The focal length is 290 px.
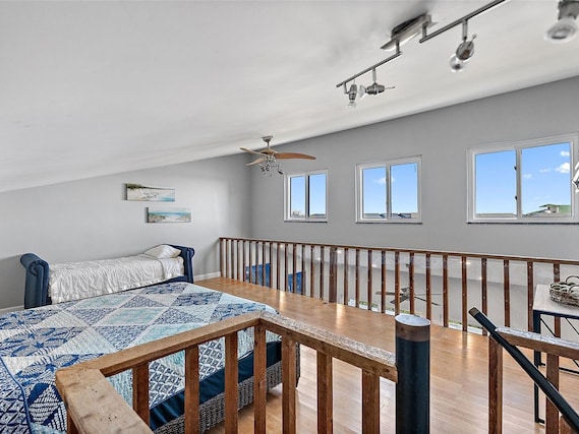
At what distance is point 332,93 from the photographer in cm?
259

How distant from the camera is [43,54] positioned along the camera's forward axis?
1031mm

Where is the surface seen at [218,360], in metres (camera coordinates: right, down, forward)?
(-0.45, 0.91, 1.86)

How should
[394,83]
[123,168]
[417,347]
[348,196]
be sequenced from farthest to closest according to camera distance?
[348,196] > [123,168] > [394,83] > [417,347]

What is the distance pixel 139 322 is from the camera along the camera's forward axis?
6.92ft

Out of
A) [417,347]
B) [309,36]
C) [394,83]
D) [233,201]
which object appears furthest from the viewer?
[233,201]

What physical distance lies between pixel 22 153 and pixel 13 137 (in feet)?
1.77

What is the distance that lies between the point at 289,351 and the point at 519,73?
3.38m

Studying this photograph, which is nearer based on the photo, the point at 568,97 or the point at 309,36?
the point at 309,36

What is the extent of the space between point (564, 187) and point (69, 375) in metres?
4.82

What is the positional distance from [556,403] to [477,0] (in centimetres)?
165

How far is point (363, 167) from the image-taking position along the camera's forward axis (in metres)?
5.27

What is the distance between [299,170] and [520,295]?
4117 millimetres

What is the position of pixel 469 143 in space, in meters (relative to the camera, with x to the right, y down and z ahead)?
(2.48, -1.01, 4.10)

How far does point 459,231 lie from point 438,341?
1.86 metres

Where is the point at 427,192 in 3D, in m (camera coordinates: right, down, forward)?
(2.08, -0.37, 4.48)

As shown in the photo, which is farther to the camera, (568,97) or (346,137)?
(346,137)

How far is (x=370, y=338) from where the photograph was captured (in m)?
2.98

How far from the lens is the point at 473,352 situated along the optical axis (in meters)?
2.71

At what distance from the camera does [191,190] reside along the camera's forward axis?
5.93 metres

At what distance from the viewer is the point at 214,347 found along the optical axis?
6.21ft

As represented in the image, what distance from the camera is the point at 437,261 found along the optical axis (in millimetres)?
3494

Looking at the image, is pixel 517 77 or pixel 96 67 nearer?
pixel 96 67
